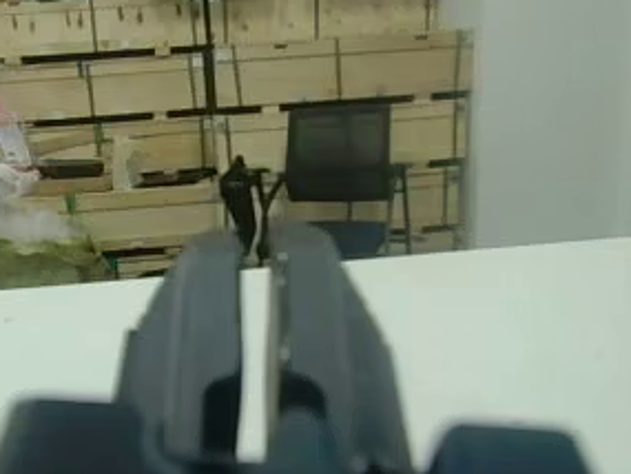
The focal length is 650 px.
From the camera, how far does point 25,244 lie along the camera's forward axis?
2.085 meters

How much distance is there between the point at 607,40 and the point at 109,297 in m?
2.449

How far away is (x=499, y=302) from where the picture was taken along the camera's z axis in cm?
53.0

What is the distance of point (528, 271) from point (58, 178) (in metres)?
2.483

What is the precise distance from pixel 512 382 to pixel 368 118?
2153 millimetres

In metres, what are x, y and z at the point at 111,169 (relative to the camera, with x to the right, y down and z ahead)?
(-0.877, -0.292, 2.774)

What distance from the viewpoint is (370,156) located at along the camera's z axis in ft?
8.202

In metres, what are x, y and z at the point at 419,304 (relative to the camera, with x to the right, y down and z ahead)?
(0.083, 0.055, 0.533)

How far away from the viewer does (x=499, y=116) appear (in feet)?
8.517

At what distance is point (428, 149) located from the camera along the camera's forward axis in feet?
9.066

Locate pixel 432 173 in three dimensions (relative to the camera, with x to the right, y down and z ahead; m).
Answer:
(0.479, -0.256, 2.793)

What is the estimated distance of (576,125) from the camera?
2617 mm

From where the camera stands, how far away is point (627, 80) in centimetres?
259.2

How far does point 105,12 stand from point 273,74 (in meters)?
0.762

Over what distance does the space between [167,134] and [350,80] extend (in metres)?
0.803

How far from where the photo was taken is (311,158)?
250.7 centimetres

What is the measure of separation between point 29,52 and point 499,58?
6.145 ft

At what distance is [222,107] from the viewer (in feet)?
8.544

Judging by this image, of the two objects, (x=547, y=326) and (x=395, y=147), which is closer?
(x=547, y=326)
